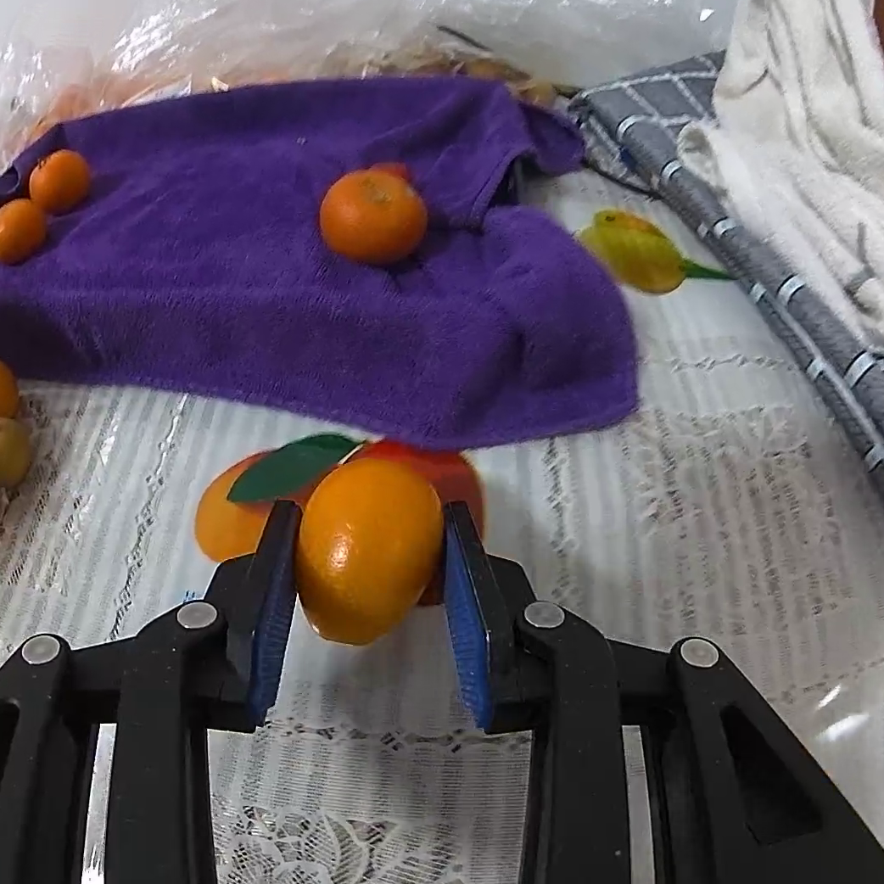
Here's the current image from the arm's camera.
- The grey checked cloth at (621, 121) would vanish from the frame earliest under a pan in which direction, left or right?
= left
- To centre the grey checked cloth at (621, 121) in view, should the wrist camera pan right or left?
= right
